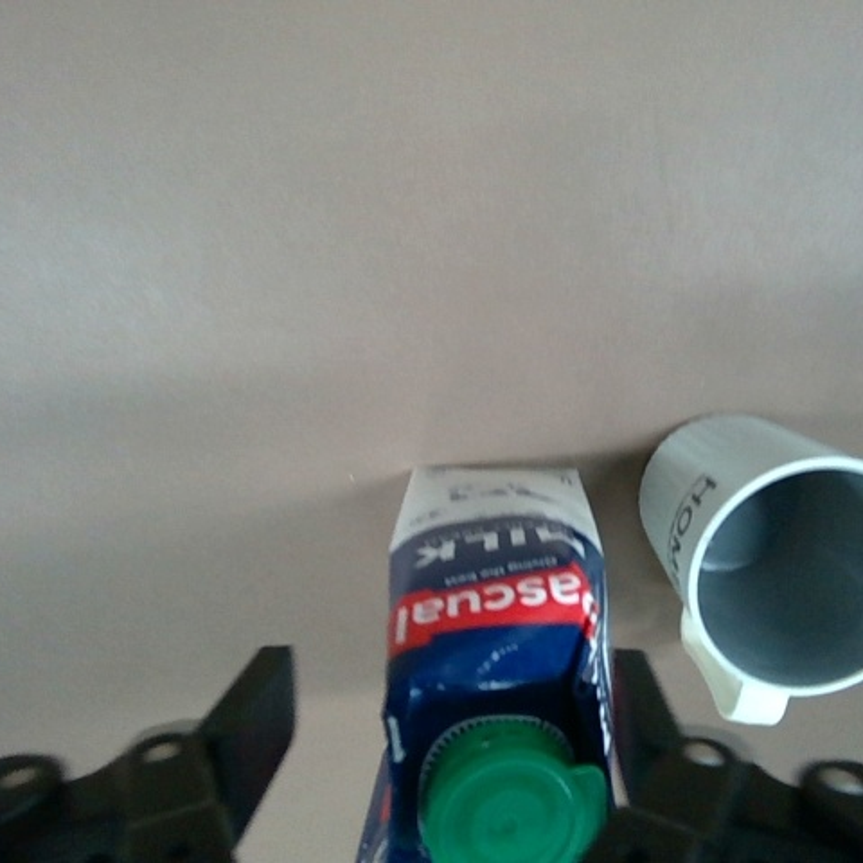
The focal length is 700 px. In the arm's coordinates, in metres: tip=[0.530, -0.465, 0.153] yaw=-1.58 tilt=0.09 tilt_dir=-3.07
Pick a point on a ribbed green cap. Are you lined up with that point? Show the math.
Ribbed green cap: at (507, 799)
Where the gripper would land: (451, 702)
Error right in the image ≈ 0.012 m
Error up in the image ≈ 0.005 m, after correcting for the viewing angle (in raw pixels, the point is below the landing spot)
Image right, in the arm's axes = (cos(yaw), sin(yaw)) = (cos(-1.58), sin(-1.58)) = (-0.009, -1.000)
Image up, in the arm's axes = (-sin(yaw), cos(yaw)) = (1.000, -0.009)
Move = error right · image right + error up · image up = 0.012 · (-0.009, -1.000) + 0.005 · (1.000, -0.009) = (0.005, -0.012) m
Target = tip + move = (0.530, -0.465) + (0.005, -0.012) = (0.535, -0.477) m
Distance to move = √(0.005² + (-0.012)²) = 0.013 m
Lined up (within 0.02 m)? 0.013 < 0.02, so yes
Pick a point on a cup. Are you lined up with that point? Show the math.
Cup: at (799, 549)
Where the gripper would land: (451, 702)
Error right in the image ≈ 0.143 m
Error up in the image ≈ -0.013 m, after correcting for the viewing angle (in raw pixels, the point is above the landing spot)
Image right, in the arm's axes = (cos(yaw), sin(yaw)) = (cos(-1.58), sin(-1.58)) = (-0.009, -1.000)
Image up, in the arm's axes = (-sin(yaw), cos(yaw)) = (1.000, -0.009)
Move = error right · image right + error up · image up = 0.143 · (-0.009, -1.000) + (-0.013) · (1.000, -0.009) = (-0.014, -0.143) m
Target = tip + move = (0.530, -0.465) + (-0.014, -0.143) = (0.516, -0.608) m
Distance to move = √((-0.014)² + (-0.143)²) = 0.144 m
Lined up (within 0.02 m)? 0.144 ≥ 0.02, so no
